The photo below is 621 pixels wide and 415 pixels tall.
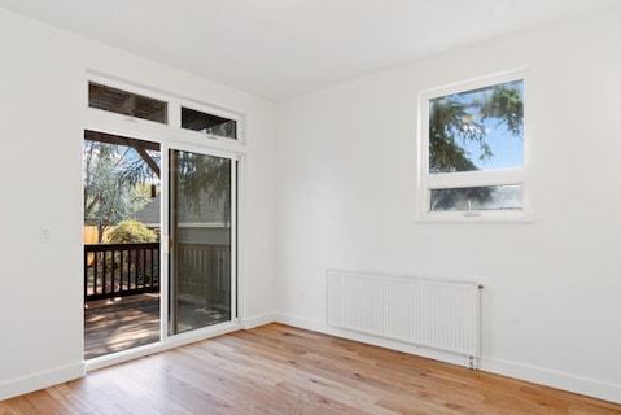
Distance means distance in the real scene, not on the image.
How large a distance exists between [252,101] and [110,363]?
3.24 metres

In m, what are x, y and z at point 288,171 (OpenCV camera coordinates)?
(-0.29, -0.44, 4.85)

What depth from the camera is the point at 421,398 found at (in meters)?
2.76

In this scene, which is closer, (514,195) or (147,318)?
(514,195)

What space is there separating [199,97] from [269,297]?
2.53 metres

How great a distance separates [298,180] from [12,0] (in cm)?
310

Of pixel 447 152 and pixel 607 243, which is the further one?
pixel 447 152

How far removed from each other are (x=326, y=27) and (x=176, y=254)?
8.26 feet

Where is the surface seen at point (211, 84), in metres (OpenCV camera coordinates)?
(-1.09, -1.33, 4.18)

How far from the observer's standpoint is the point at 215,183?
434 cm

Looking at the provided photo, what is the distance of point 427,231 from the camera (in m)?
3.77

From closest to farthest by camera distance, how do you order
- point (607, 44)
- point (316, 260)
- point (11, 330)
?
point (11, 330) < point (607, 44) < point (316, 260)

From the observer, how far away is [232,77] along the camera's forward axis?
411cm

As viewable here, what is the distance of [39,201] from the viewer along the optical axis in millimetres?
2776

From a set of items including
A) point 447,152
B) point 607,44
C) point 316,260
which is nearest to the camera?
point 607,44

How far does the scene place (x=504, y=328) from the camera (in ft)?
10.9

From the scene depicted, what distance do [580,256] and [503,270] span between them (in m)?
0.52

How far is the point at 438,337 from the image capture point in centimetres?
352

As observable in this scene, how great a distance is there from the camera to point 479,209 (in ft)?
11.7

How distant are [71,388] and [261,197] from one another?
2.84 meters

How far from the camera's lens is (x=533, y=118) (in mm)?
3308

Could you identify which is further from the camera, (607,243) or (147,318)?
(147,318)

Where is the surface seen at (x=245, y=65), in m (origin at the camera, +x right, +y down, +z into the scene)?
(-0.65, -1.39, 3.82)
